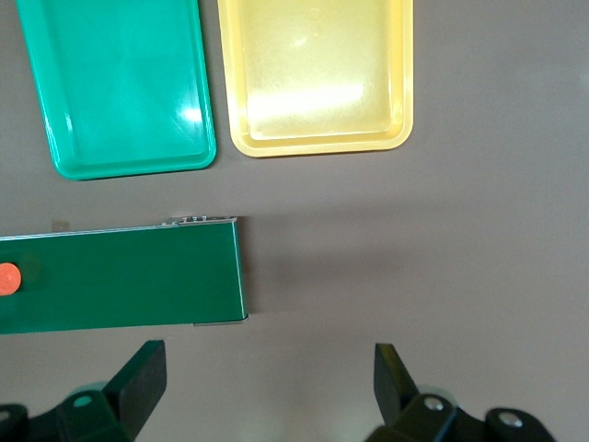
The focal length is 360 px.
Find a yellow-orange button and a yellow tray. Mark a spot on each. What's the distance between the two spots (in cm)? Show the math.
Yellow-orange button: pixel (11, 278), depth ≈ 52.3 cm
Yellow tray: pixel (319, 69), depth ≈ 52.6 cm
Gap across the image ≈ 55.2 cm
Depth gap = 52.6 − 52.3 = 0.3 cm
Distance = √(gap across the image² + depth gap²) = √(55.2² + 0.3²) = 55.2 cm
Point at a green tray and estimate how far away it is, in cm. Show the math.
Pixel: (120, 71)
Edge pixels: (37, 93), (205, 71)
Size in the image = √((205 − 37)² + (93 − 71)²) = 169 px
True size ≈ 25.1 cm
Depth = focal length × true size / size in the image = 360 × 25.1 / 169 = 53.5 cm
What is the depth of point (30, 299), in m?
0.53
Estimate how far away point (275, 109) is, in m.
0.54
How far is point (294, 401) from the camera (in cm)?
63.7
